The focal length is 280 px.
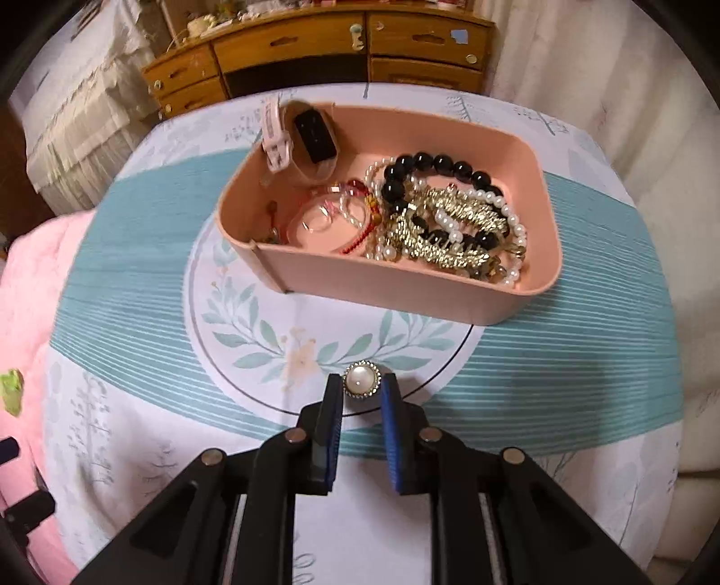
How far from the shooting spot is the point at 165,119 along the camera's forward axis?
2.304 feet

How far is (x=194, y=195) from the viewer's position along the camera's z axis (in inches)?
7.67

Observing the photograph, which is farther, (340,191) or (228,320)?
(340,191)

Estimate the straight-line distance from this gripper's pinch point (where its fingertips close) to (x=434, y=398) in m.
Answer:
0.037

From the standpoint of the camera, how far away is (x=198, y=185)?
199mm

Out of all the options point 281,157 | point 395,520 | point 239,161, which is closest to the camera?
point 395,520

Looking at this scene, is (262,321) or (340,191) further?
(340,191)

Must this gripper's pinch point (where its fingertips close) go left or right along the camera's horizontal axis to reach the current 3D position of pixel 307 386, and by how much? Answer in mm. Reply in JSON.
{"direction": "left", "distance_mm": 28}

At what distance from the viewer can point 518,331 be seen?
140 millimetres

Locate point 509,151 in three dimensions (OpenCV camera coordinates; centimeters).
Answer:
(10.5, -11.1, 14.9)

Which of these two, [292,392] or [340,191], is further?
[340,191]

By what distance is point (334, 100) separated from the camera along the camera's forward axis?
235 millimetres

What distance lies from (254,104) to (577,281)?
1.244ft

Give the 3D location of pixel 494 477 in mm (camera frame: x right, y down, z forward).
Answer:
(37, 46, 59)

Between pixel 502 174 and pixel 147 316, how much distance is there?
0.921 feet

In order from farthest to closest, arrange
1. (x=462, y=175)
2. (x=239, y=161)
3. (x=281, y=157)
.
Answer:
(x=239, y=161)
(x=462, y=175)
(x=281, y=157)

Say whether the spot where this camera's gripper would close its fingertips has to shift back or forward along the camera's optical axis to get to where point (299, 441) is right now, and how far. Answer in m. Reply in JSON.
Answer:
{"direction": "back", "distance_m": 0.057}

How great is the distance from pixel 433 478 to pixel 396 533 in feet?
0.271

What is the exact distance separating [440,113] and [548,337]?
0.235m

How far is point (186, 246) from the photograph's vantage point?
0.175 metres

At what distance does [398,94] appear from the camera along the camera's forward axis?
0.236 m

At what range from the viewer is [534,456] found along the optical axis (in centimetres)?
11.5

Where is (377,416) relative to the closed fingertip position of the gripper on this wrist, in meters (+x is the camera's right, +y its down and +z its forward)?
(0.007, 0.017, 0.001)

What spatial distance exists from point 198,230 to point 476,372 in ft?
0.699

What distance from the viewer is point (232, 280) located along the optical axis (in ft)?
0.529

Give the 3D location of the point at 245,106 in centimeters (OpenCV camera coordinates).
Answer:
(-14.2, -25.1, 24.9)

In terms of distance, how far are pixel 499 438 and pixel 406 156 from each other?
184 millimetres
